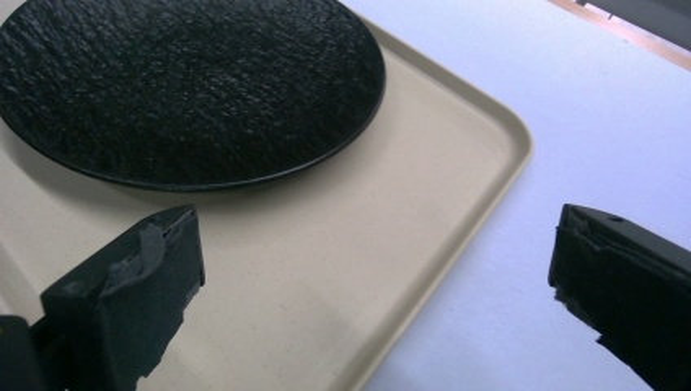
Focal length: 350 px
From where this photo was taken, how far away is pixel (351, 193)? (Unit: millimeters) 191 millimeters
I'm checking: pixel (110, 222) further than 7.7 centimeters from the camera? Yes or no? yes
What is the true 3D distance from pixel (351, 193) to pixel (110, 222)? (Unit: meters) 0.116 meters
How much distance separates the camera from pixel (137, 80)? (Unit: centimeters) 20.2 centimeters
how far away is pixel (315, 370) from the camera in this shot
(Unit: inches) 5.5 inches
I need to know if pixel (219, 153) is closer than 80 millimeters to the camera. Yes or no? no
